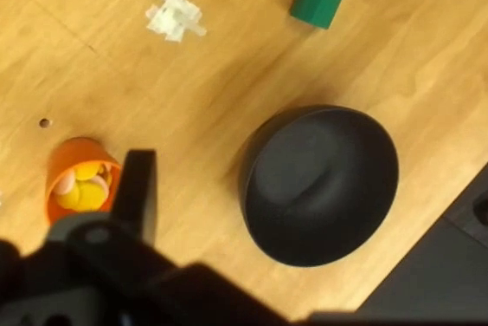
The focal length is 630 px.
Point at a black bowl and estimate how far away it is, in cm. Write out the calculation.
Location: (319, 166)
Edges: (319, 106), (319, 264)
Apparent span = 264 − 106 = 158 px
Real span ≈ 16.2 cm
Depth = focal length × real span / apparent span = 630 × 16.2 / 158 = 64.6 cm
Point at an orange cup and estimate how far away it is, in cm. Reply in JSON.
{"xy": [77, 152], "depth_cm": 54.1}
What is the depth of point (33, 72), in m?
0.562
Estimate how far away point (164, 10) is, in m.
0.584
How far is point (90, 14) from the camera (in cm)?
56.2
